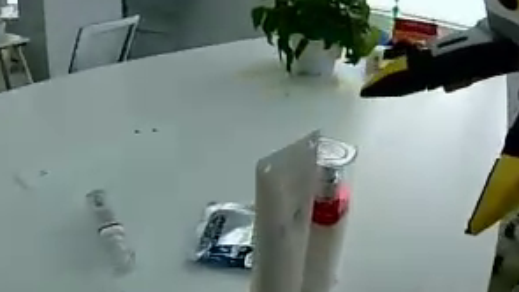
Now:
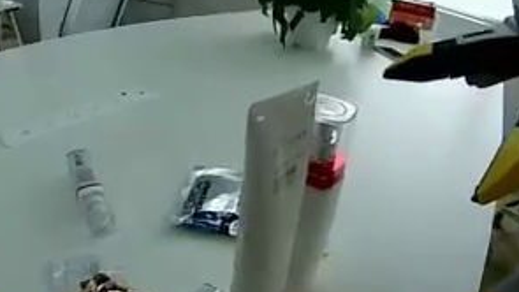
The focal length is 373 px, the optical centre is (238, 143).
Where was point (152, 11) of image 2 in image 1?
[158, 43]
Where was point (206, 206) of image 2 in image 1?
[222, 240]
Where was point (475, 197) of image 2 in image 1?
[468, 230]
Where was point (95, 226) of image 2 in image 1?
[117, 263]
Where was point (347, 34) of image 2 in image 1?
[351, 58]
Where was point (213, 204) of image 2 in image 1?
[229, 238]
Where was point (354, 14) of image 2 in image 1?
[357, 39]
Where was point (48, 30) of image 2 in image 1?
[57, 65]
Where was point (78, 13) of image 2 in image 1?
[86, 50]
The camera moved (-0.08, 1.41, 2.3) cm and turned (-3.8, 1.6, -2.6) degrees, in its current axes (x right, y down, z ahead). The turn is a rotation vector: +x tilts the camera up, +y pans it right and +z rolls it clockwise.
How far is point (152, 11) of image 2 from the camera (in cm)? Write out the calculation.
Same point in image 1: (158, 43)
Lens distortion: too large to triangulate
Estimated depth ≈ 343.7 cm
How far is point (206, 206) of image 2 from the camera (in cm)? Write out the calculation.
Same point in image 1: (222, 240)
Lens distortion: small
With the camera's turn undone = (222, 240) rotated by (3.8, -1.6, 2.6) degrees = (208, 213)
Shift in y = 213 − 206 = 7 px, too small to triangulate
Estimated depth ≈ 38.1 cm
